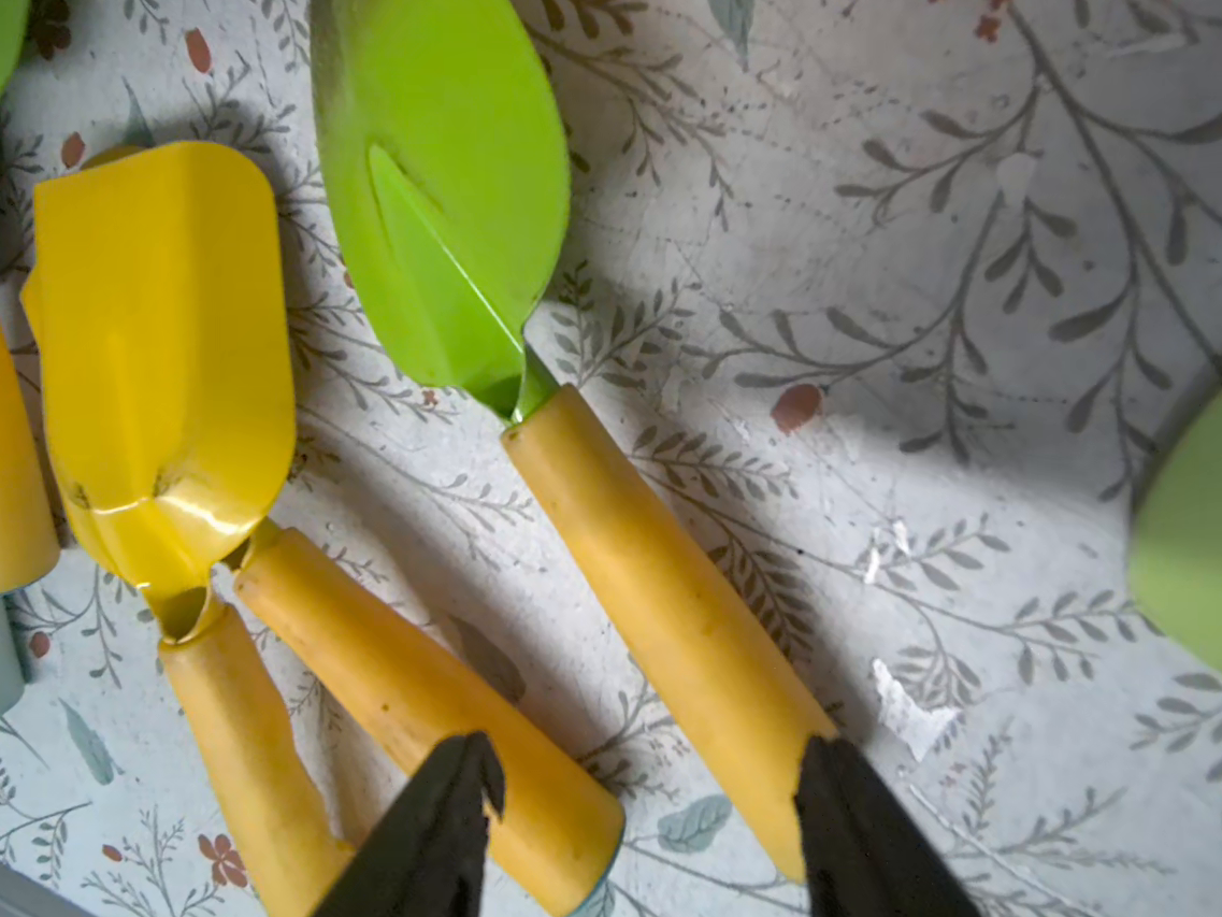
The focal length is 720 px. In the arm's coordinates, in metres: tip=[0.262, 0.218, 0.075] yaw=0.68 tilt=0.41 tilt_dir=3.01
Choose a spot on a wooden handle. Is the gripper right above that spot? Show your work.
Wooden handle: pixel (744, 710)
Spot straight below the gripper: (722, 610)
Offset right in the picture ≈ 0.005 m
Offset up in the picture ≈ -0.017 m
Picture right, in the arm's axes = (cos(yaw), sin(yaw)) = (cos(0.68), sin(0.68)) = (0.778, 0.629)
Picture up, in the arm's axes = (-sin(yaw), cos(yaw)) = (-0.629, 0.778)
Move = offset right × picture right + offset up × picture up = 0.005 × (0.778, 0.629) + (-0.017) × (-0.629, 0.778) = (0.015, -0.010) m
Target = tip + move = (0.262, 0.218) + (0.015, -0.010) = (0.277, 0.208) m
Length of the move = √(0.015² + (-0.010)²) = 0.018 m
Lined up (within 0.02 m)? 0.018 < 0.02, so yes
